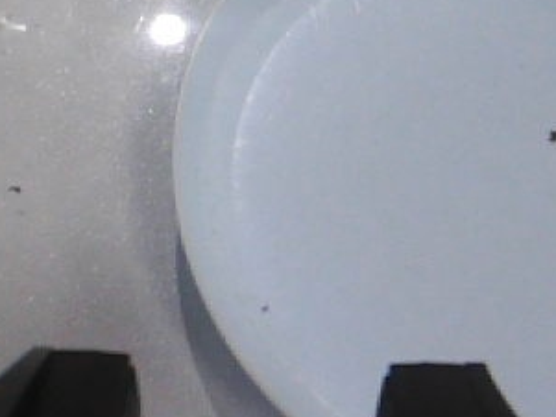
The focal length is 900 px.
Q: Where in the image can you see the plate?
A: column 218, row 124
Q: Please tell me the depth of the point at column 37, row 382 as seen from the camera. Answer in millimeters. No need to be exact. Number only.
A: 105
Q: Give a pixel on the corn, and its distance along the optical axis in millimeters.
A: No corn visible
